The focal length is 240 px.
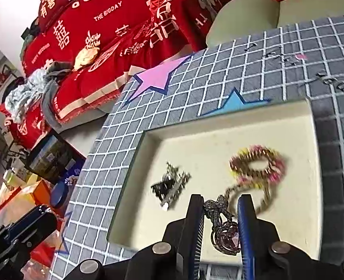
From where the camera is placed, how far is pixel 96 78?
1.42m

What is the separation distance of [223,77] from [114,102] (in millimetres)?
1174

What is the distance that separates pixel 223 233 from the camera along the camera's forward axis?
118 mm

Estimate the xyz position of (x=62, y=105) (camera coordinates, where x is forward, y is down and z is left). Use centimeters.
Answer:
(169.9, -26.3, 85.6)

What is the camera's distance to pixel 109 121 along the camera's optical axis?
2.076 ft

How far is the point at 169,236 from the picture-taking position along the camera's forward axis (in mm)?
89

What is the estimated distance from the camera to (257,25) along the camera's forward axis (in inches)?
26.53

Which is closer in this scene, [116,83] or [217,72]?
[217,72]

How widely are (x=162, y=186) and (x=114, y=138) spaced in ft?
0.83

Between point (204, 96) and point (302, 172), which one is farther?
point (204, 96)

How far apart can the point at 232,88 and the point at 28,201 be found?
734 millimetres

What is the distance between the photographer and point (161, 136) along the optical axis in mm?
439

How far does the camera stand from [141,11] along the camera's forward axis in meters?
1.52

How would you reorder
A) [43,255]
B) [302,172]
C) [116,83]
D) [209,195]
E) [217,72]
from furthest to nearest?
[116,83], [43,255], [217,72], [209,195], [302,172]

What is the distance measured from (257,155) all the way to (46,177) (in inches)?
30.33

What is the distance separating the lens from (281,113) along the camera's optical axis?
30.7cm

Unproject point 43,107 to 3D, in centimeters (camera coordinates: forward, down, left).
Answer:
(179.0, -26.7, 108.9)
